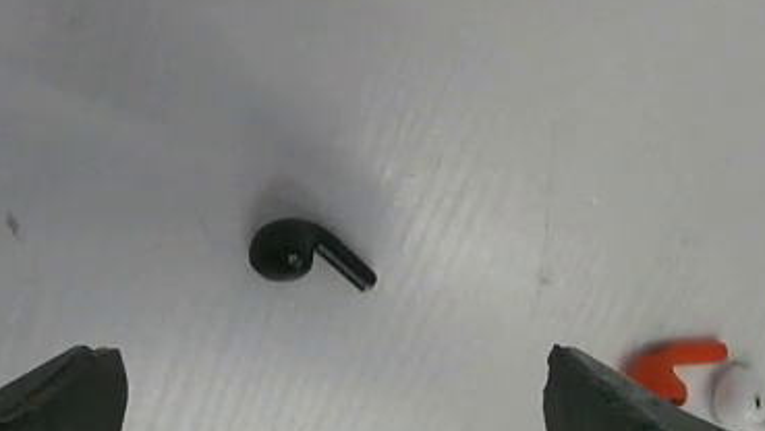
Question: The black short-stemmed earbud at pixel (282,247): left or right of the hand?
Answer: Easy: left.

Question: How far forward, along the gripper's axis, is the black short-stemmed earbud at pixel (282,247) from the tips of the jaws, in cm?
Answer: The black short-stemmed earbud at pixel (282,247) is 4.6 centimetres ahead.

